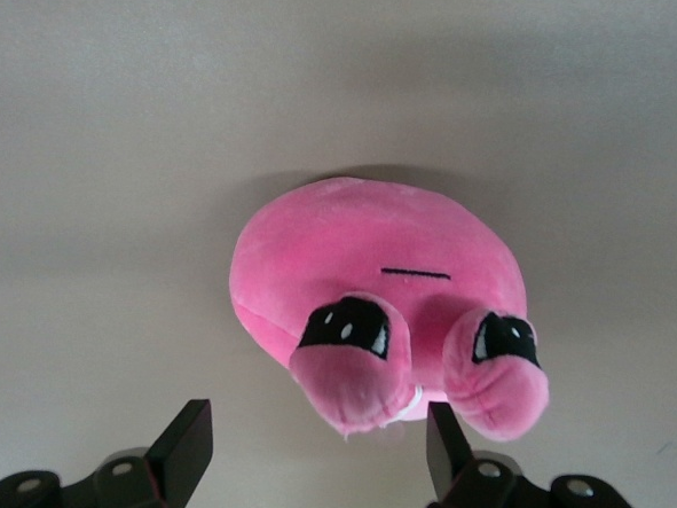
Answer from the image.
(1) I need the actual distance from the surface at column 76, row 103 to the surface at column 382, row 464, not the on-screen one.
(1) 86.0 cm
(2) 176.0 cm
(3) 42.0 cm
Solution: 3
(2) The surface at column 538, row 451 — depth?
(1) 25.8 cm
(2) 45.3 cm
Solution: 2
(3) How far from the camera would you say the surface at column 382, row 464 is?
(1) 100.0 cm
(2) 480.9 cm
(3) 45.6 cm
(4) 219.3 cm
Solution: 3
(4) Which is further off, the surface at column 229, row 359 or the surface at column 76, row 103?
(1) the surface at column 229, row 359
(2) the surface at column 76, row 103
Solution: 1
